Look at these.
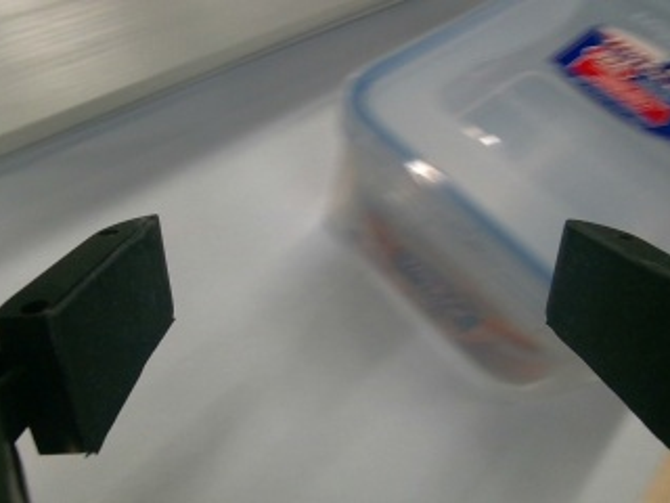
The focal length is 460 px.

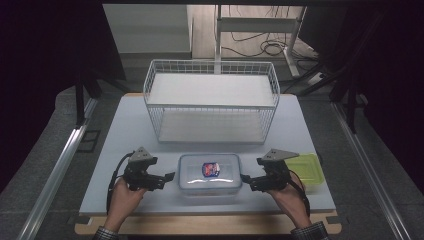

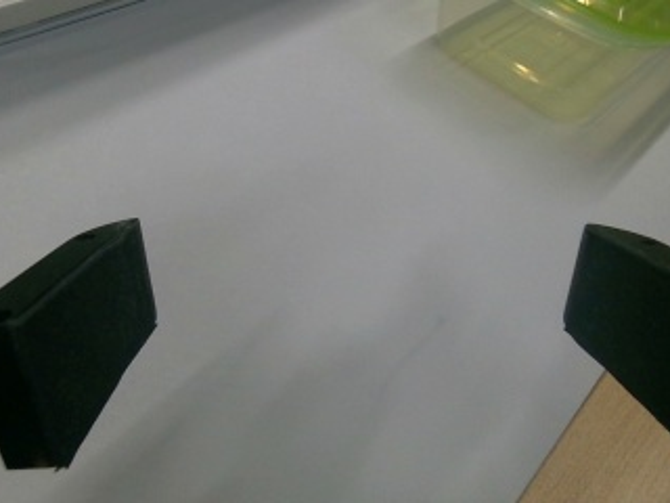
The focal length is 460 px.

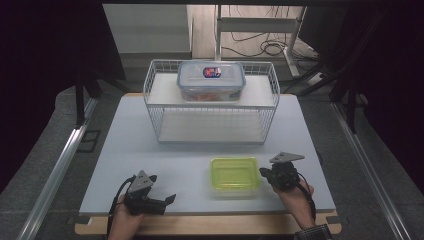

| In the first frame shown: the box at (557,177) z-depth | 5.5 inches. |
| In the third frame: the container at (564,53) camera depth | 9.5 inches. |
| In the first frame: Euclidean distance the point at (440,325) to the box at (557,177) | 2.8 inches. |
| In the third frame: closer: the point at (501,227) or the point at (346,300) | The point at (346,300). |
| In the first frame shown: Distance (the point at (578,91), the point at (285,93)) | 5.3 inches. |
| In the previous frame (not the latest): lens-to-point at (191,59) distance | 7.9 inches. |
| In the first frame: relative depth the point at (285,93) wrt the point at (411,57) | 3.1 inches. |
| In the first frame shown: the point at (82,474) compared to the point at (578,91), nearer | The point at (82,474). |
